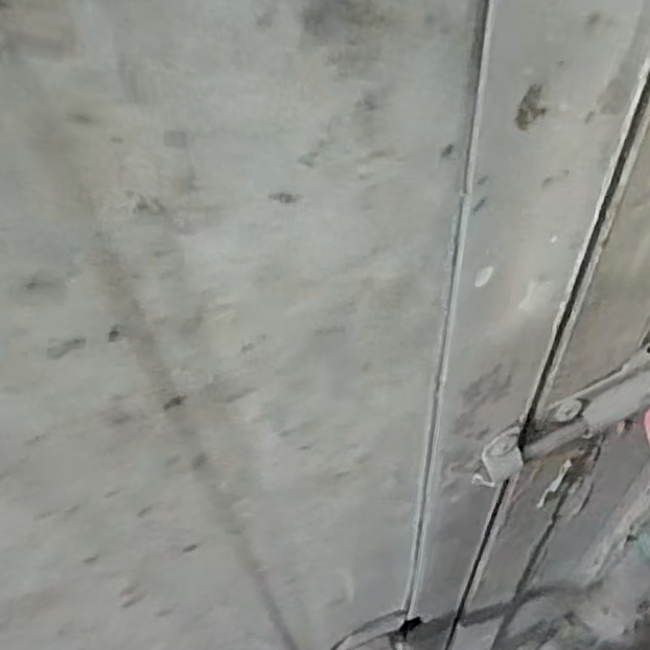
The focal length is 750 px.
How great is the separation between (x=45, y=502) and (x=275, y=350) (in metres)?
0.050

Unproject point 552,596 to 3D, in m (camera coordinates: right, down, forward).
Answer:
(0.181, 0.216, 0.556)

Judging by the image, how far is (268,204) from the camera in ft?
0.383

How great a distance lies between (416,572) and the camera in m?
0.311

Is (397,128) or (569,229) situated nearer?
(397,128)

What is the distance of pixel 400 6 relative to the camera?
0.102 metres

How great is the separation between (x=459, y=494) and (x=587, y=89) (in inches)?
6.24

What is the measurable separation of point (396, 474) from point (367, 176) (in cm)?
11.9

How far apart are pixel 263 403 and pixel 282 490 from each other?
42mm

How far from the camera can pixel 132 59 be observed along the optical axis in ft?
0.296

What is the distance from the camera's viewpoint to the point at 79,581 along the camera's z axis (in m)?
0.172

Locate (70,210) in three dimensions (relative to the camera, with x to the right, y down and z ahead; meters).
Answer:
(-0.030, -0.013, 0.099)

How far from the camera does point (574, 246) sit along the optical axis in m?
0.170

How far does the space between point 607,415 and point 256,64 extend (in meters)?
0.190

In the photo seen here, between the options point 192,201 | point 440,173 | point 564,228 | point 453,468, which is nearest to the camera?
point 192,201

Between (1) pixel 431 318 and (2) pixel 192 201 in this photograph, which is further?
(1) pixel 431 318

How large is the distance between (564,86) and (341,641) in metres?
0.301

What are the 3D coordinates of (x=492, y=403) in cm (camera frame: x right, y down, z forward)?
(4.9, 2.3, 21.0)

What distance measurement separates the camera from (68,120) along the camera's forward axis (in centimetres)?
9.1

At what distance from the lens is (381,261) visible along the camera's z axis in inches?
5.52

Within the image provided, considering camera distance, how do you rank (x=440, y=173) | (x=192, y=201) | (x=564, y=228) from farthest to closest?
1. (x=564, y=228)
2. (x=440, y=173)
3. (x=192, y=201)

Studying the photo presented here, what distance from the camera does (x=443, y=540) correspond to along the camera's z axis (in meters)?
0.292

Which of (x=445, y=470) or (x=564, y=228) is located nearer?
(x=564, y=228)
